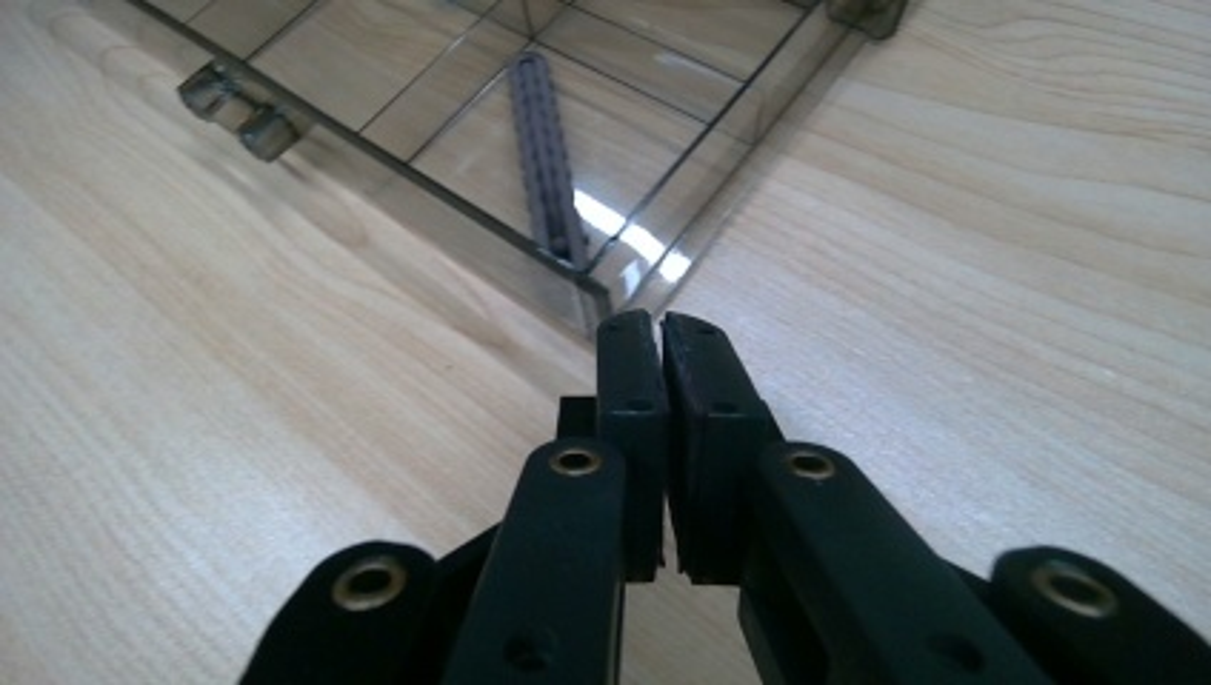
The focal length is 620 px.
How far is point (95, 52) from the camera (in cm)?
19.5
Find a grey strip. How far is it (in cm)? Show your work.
Location: (546, 149)
Endpoints: (520, 167), (565, 157)
Size in pixels = sqrt((565 - 520)^2 + (167 - 157)^2) = 46 px
Real size: about 1.2 cm
Depth = focal length * real size / size in pixels = 620 * 1.2 / 46 = 16.2 cm
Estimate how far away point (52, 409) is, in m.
0.141
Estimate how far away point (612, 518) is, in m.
0.060
